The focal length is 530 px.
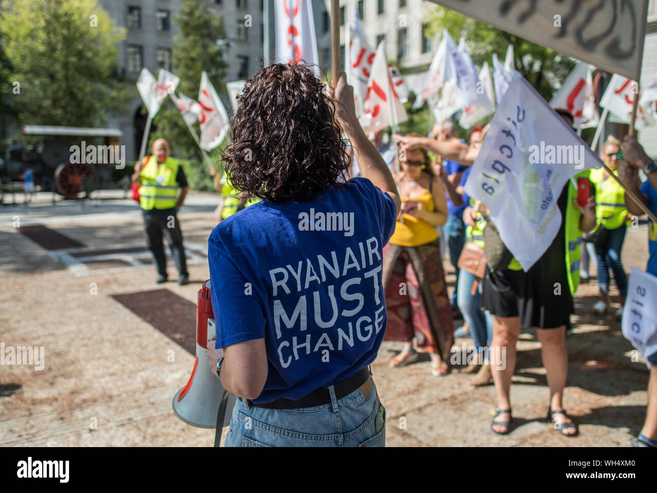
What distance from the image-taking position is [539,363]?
4606 millimetres

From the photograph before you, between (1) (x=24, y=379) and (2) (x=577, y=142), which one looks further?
(1) (x=24, y=379)

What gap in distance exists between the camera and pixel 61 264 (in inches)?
338

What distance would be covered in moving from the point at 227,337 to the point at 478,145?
11.9 feet

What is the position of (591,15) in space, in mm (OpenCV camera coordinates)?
(1197, -1050, 2404)

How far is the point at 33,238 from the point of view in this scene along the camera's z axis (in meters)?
11.1

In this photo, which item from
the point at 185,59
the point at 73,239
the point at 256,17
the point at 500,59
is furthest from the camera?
the point at 256,17

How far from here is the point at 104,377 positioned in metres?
4.23

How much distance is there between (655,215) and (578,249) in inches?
21.2

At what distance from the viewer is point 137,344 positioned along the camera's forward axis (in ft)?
16.5

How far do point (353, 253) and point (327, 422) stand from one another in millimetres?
485

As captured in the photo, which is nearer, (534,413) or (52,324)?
(534,413)

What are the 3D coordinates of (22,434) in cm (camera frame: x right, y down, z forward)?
(-191, 117, 328)

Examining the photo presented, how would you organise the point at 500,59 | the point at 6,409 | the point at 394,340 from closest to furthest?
the point at 6,409 → the point at 394,340 → the point at 500,59

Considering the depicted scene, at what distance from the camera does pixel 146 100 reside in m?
9.45

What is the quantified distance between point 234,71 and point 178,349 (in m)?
45.4

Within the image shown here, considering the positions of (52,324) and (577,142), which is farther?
(52,324)

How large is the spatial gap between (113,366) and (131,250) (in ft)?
19.2

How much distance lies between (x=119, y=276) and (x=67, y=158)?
16198mm

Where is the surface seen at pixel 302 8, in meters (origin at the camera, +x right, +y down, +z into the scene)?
(-0.17, -1.56, 3.46)

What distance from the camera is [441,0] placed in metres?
1.93

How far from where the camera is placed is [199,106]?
9.06 meters
